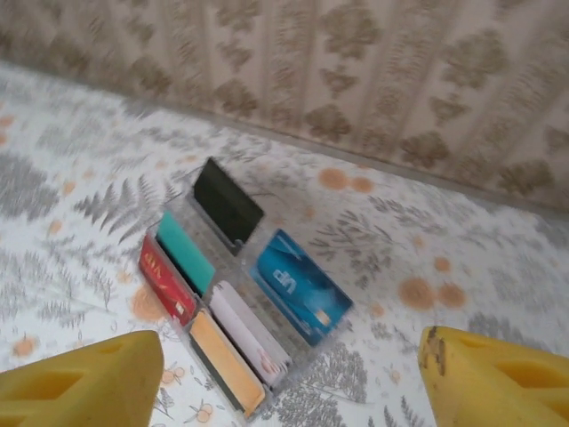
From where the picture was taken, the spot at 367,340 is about 35.2 cm away.
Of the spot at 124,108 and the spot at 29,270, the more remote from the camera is the spot at 124,108.
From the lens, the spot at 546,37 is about 34.2 cm away.
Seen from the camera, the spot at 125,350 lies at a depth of 7.8 cm.
